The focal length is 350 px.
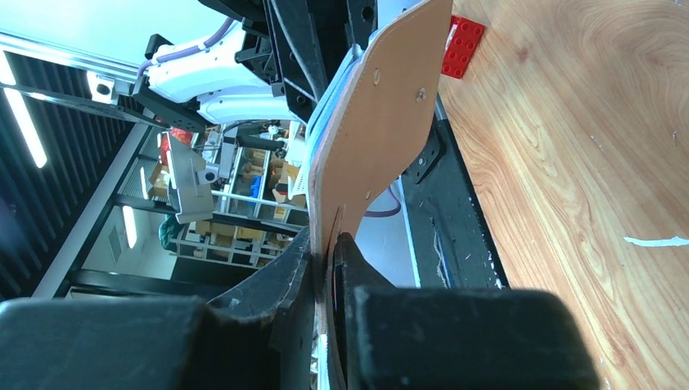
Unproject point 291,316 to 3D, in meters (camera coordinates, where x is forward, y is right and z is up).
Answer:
(0.077, -0.012, -0.027)

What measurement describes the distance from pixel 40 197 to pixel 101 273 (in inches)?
42.38

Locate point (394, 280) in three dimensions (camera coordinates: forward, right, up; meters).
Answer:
(0.493, 0.071, -0.119)

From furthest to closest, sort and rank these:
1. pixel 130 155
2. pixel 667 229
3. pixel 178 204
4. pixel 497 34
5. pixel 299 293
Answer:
pixel 130 155, pixel 178 204, pixel 497 34, pixel 667 229, pixel 299 293

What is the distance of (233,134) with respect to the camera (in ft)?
2.87

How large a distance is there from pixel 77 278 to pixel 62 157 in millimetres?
1337

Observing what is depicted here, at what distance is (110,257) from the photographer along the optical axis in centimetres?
419.4

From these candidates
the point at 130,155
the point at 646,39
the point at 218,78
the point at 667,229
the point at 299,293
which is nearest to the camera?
the point at 299,293

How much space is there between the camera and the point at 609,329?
0.687ft

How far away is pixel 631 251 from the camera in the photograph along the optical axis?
0.21 meters

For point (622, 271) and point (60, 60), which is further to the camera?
point (60, 60)

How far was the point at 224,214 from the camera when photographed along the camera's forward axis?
4293mm

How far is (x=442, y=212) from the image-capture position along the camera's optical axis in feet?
1.35

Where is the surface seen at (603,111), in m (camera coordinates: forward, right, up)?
(0.240, 0.178, 0.057)

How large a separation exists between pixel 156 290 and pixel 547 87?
4692 millimetres

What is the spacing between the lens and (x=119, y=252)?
4245mm

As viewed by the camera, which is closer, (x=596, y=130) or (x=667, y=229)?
(x=667, y=229)

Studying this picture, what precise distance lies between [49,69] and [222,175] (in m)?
3.26

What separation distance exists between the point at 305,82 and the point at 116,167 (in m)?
4.89

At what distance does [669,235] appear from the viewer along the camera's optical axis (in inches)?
7.44

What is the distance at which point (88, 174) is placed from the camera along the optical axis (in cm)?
404.6

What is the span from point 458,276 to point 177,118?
1.454 feet

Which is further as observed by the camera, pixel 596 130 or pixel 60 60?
pixel 60 60
